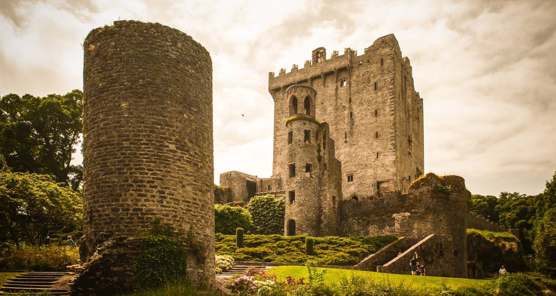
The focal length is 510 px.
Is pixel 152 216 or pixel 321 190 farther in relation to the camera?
pixel 321 190

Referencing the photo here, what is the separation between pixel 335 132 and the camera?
51.8 m

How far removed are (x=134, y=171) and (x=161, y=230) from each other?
162cm

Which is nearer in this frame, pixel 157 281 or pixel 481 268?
pixel 157 281

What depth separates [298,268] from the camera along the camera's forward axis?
21.9m

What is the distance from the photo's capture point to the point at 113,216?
12.5 metres

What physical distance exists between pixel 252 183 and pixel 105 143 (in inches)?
1625

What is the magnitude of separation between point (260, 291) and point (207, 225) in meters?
2.37

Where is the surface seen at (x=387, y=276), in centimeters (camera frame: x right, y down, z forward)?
(426, 503, 1984)

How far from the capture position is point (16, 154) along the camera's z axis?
3406cm

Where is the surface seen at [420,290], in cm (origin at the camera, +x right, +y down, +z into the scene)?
(472, 472, 1678)

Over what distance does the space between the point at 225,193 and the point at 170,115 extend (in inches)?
1481

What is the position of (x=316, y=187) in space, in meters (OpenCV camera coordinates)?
(2.75, 2.83, 36.44)

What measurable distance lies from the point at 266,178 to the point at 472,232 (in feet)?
73.2

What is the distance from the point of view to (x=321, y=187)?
36688 millimetres

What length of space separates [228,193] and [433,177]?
936 inches

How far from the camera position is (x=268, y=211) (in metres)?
39.7

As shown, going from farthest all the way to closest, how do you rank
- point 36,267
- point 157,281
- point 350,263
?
1. point 350,263
2. point 36,267
3. point 157,281

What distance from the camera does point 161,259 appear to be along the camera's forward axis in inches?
486

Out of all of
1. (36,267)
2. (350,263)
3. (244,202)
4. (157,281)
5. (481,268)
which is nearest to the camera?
(157,281)

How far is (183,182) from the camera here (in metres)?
13.3

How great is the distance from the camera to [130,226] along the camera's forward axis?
12.4 m
